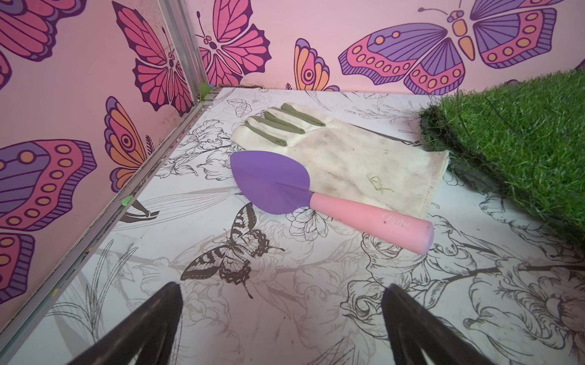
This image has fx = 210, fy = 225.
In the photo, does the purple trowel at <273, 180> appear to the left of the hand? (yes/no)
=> Yes
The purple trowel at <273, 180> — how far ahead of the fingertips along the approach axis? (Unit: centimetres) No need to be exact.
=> Around 14 cm to go.
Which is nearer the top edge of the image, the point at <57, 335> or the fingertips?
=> The fingertips are nearer the top of the image than the point at <57, 335>.
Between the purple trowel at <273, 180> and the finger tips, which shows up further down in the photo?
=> The finger tips are further down in the photo.
